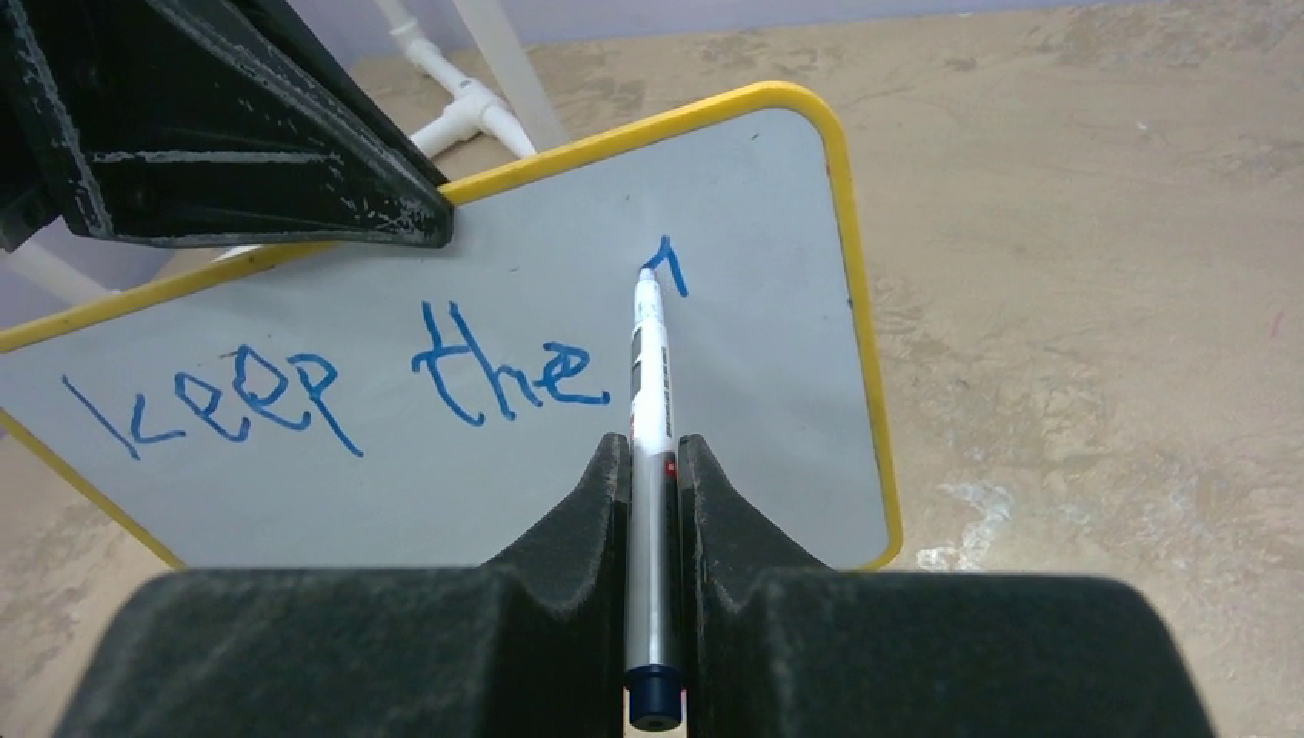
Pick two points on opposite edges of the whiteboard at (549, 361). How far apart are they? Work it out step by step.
Physical size: about 29.7 cm
Opposite edges: (20, 436), (868, 317)
Size in the image = sqrt((868 - 20)^2 + (436 - 317)^2) = 856 px
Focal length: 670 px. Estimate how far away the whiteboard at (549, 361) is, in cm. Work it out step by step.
Distance from the camera = focal length * physical size / size in the image = 670 * 29.7 / 856 = 23.2 cm
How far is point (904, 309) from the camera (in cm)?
38.4
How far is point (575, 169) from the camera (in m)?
0.183
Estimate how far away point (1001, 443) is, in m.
0.324
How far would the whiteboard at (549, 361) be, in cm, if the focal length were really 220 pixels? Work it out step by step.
Distance from the camera = focal length * physical size / size in the image = 220 * 29.7 / 856 = 7.6 cm
